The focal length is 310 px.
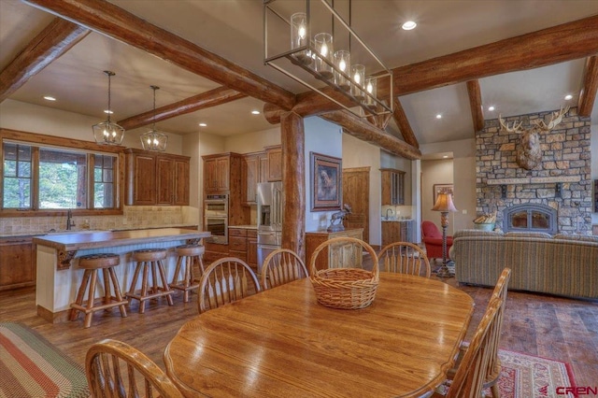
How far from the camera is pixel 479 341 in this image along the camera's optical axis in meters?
0.87

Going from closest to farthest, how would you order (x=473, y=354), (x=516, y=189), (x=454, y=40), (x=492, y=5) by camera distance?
(x=473, y=354)
(x=492, y=5)
(x=454, y=40)
(x=516, y=189)

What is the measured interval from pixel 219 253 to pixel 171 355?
5549mm

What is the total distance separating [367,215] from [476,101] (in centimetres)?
373

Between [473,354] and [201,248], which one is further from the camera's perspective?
[201,248]

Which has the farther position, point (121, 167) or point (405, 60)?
point (121, 167)

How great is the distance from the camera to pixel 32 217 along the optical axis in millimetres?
5148

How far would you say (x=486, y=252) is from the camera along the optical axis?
183 inches

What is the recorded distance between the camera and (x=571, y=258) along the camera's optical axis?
4094mm

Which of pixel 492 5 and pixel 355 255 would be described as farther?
pixel 355 255

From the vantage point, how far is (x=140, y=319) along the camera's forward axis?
3535 mm

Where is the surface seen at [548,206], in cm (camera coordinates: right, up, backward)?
(577, -18, -729)

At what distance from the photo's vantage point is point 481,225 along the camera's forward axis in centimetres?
666

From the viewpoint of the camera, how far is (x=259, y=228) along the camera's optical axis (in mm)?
5383

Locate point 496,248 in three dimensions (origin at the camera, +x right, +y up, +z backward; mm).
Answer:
(2874, -727, -4574)

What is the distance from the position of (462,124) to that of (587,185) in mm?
2896

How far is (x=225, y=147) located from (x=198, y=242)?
3.42m

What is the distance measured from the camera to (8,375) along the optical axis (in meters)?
2.38

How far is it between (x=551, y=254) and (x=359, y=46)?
3748 mm

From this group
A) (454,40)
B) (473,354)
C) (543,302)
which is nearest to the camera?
(473,354)

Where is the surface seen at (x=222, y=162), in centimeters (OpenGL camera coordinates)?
(-158, 77, -654)

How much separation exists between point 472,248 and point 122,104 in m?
6.01

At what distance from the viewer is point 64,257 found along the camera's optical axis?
10.9 feet
